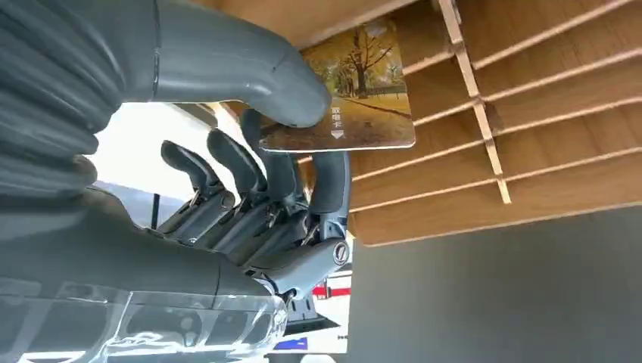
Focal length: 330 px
From the camera, how far is the point at (565, 58)? No need to be exact. ~5 in
Guess how far the point at (584, 32) is from the lens. No need to be exact. ~5 in
How do the point at (365, 215) and the point at (429, 71) compare, which is closer to the camera? the point at (429, 71)
Ranking the point at (592, 118) and the point at (298, 328) by distance from the camera, which comes out farther? the point at (298, 328)
Distance of the point at (529, 35) from the lens? No need to be exact. ~4 in
